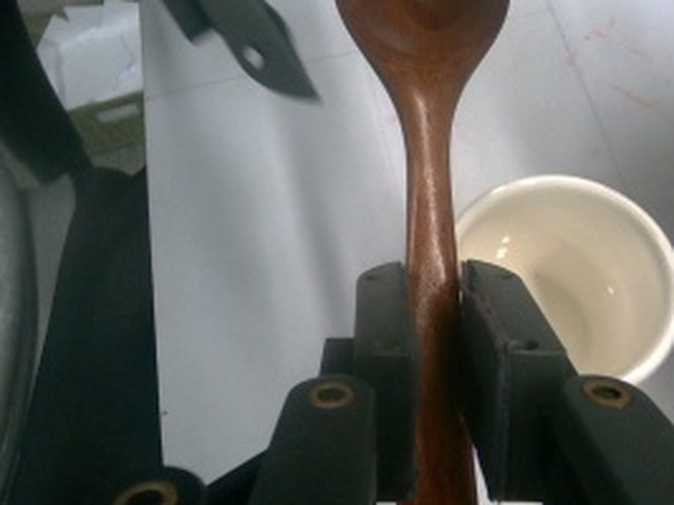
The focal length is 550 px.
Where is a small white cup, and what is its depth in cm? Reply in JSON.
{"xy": [554, 228], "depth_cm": 17.2}
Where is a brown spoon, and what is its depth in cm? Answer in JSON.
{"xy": [420, 18], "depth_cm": 10.7}
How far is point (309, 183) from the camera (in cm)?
23.8
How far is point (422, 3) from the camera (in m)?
0.107
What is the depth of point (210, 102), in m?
0.256
